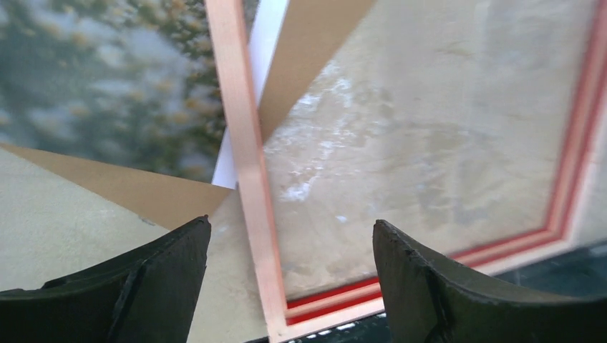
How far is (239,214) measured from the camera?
0.234 meters

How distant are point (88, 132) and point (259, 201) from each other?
0.112 metres

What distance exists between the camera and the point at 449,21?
0.226 metres

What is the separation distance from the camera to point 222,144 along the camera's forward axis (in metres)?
0.208

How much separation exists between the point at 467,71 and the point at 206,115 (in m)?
0.204

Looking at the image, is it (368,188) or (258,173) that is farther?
(368,188)

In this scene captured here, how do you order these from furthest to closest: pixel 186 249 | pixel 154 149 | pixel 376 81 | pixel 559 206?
pixel 559 206
pixel 376 81
pixel 154 149
pixel 186 249

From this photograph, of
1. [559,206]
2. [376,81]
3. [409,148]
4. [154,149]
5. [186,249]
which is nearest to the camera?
[186,249]

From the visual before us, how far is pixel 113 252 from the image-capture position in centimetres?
21.8

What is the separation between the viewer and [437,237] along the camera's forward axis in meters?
0.300

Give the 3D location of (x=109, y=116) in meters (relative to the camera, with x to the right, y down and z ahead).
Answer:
(-0.120, -0.035, 0.184)

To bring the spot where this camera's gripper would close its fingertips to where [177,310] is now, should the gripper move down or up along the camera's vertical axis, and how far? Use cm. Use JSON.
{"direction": "down", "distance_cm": 2.4}

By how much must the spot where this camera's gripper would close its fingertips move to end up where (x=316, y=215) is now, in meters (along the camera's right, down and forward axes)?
(0.014, 0.010, 0.104)

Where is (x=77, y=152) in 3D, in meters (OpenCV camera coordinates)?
(-0.142, -0.013, 0.187)

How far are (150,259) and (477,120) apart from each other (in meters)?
0.269

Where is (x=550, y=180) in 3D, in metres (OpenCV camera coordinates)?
(0.251, 0.006, 0.315)

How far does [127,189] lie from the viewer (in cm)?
20.4

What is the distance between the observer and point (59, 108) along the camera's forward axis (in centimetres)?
17.5

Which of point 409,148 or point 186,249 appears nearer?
point 186,249

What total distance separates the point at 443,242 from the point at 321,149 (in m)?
0.167

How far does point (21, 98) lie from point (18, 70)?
0.049 ft

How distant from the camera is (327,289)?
28.4cm

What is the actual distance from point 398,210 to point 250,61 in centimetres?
17.6

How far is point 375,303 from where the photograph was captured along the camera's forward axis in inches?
11.40

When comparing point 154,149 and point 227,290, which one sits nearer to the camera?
point 154,149

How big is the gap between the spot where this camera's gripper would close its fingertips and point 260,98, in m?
0.097

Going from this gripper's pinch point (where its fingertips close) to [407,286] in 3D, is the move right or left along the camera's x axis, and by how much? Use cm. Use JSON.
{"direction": "right", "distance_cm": 4.0}
